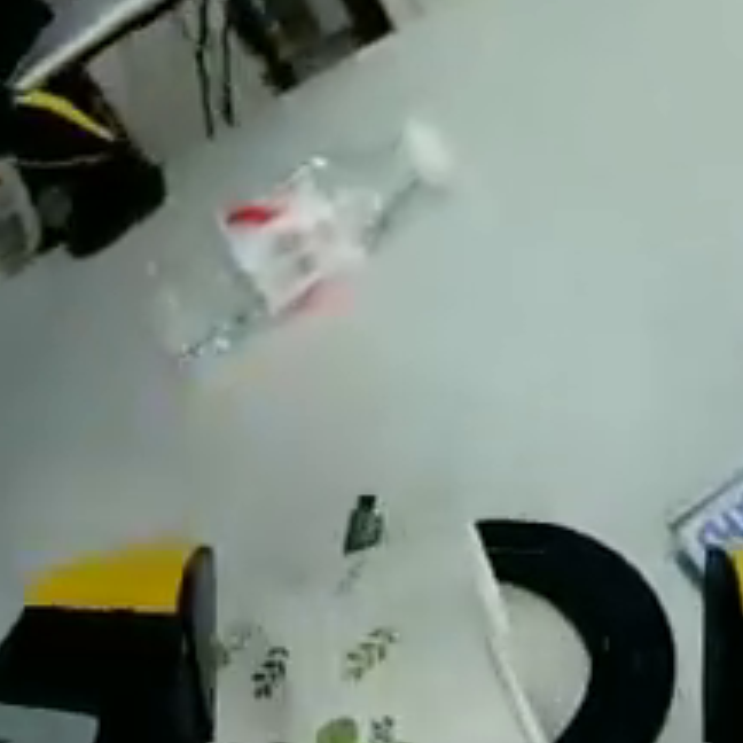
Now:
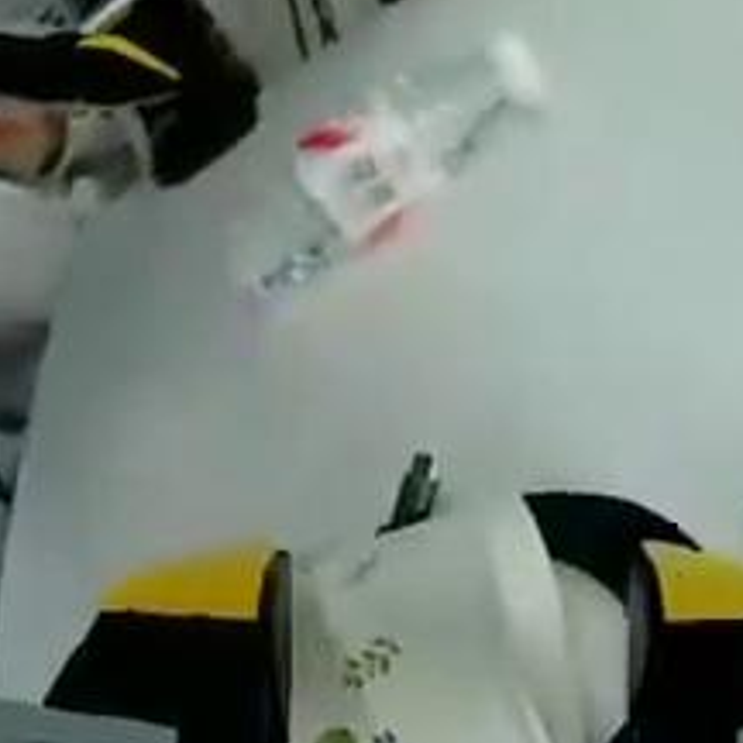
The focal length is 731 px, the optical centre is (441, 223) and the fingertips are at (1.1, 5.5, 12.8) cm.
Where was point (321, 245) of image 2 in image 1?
[246, 314]
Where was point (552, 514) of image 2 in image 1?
[497, 539]
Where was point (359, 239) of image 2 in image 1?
[281, 308]
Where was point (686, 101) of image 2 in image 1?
[584, 180]
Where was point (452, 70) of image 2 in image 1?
[370, 154]
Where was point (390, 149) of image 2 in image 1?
[314, 224]
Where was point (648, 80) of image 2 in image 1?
[549, 163]
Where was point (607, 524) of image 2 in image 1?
[550, 546]
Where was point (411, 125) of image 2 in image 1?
[333, 202]
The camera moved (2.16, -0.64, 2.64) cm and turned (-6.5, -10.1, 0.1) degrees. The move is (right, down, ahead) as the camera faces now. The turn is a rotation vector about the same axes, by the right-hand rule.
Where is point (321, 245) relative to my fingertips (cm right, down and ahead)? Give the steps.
Match in image 1: (246, 314)
Lens distortion: too large to triangulate
Estimated depth ≈ 32.9 cm
Right of the camera = (x - centre x) × depth / focal length = (321 - 441) × 32.9 / 731 = -5.4 cm
Down from the camera = (y - centre y) × depth / focal length = (245 - 223) × 32.9 / 731 = 1.0 cm
From the fingertips = (right, down, depth) - fingertips = (-5.4, 1.0, 32.9) - (1.1, 5.5, 12.8) = (-6.5, -4.5, 20.1) cm
Between the fingers? no
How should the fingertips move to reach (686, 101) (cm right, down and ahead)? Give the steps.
Match in image 1: (584, 180)
Lens distortion: too large to triangulate
Estimated depth ≈ 29.9 cm
Right of the camera ≈ 10.5 cm
Down from the camera ≈ -5.3 cm
From the fingertips = (right, down, depth) - fingertips = (10.5, -5.3, 29.9) - (1.1, 5.5, 12.8) = (9.4, -10.8, 17.1) cm
Between the fingers? no
